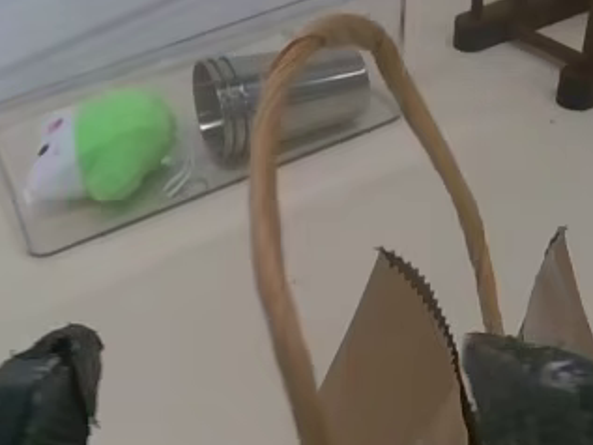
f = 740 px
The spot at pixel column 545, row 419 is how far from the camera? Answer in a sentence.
In this image, the depth of the spot at pixel column 545, row 419 is roughly 0.081 m.
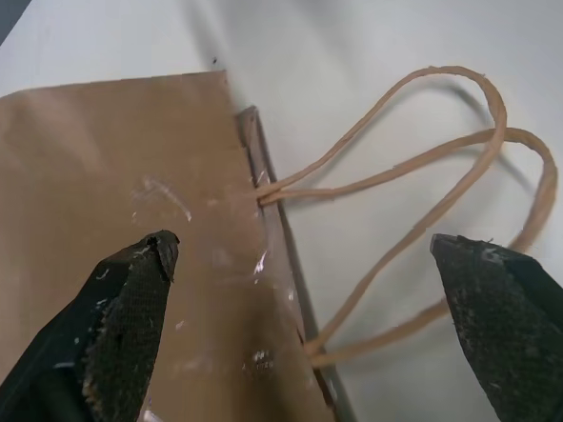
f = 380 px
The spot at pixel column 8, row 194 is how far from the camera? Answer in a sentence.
In this image, the depth of the spot at pixel column 8, row 194 is roughly 0.142 m.
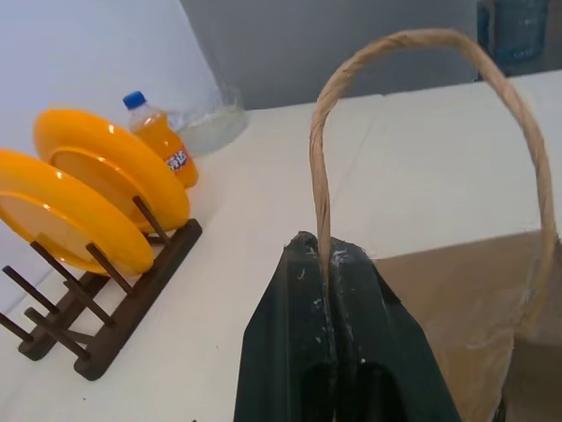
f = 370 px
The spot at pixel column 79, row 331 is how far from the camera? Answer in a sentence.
In this image, the depth of the spot at pixel column 79, row 331 is roughly 0.401 m.
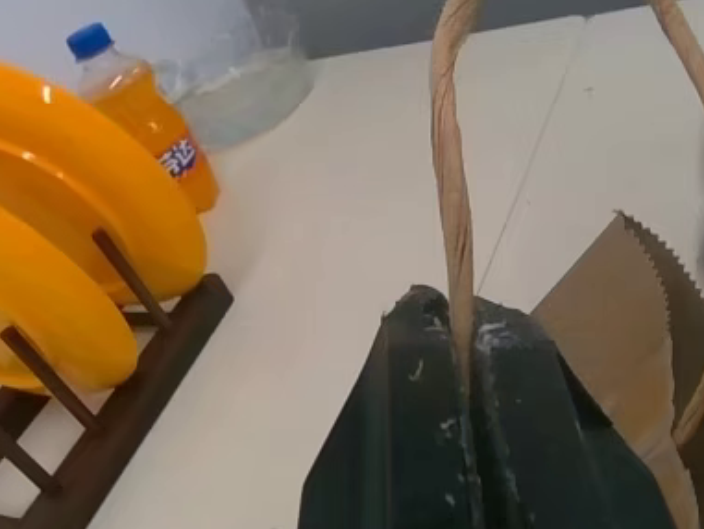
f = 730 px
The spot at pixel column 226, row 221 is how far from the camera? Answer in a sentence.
In this image, the depth of the spot at pixel column 226, row 221 is roughly 0.547 m.
